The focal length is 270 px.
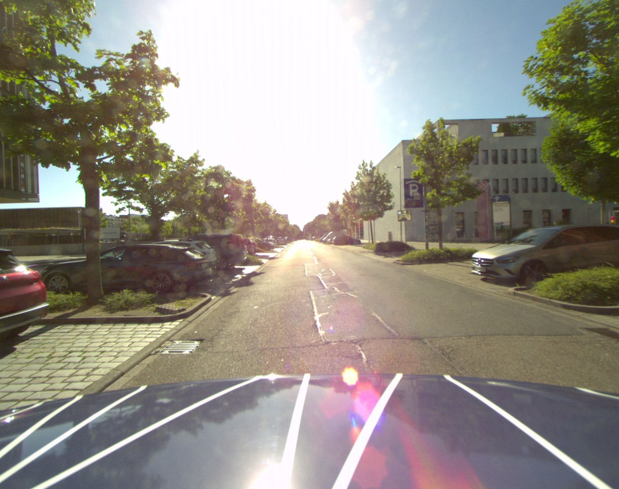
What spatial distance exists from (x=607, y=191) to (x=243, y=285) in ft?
47.4

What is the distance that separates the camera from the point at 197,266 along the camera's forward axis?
8.17 meters

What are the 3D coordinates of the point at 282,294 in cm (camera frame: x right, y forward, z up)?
(-82, 796, -145)

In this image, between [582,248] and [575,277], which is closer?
[575,277]

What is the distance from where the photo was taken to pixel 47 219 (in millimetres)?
51943

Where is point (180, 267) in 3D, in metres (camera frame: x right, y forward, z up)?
(-3.72, 7.76, -0.65)

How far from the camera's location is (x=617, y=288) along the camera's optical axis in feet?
18.1

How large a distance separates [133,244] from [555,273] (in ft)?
90.6

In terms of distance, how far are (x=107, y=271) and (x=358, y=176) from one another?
23.6 meters

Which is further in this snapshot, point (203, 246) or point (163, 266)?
point (203, 246)

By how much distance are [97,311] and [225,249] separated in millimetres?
7416

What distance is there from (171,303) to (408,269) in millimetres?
9734

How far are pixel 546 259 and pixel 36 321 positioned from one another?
1107 centimetres

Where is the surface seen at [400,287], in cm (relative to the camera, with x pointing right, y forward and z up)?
(268, 817, -127)

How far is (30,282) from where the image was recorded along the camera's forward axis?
4.34 meters

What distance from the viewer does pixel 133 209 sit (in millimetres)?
26307

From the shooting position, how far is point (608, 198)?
1062 centimetres

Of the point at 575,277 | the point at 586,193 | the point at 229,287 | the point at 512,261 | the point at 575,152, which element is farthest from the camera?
the point at 575,152

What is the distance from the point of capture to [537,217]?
137 feet

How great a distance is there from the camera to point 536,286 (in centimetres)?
738

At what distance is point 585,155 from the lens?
413 inches

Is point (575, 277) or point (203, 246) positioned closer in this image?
point (575, 277)

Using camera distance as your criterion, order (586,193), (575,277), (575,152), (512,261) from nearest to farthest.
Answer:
(575,277) < (512,261) < (586,193) < (575,152)
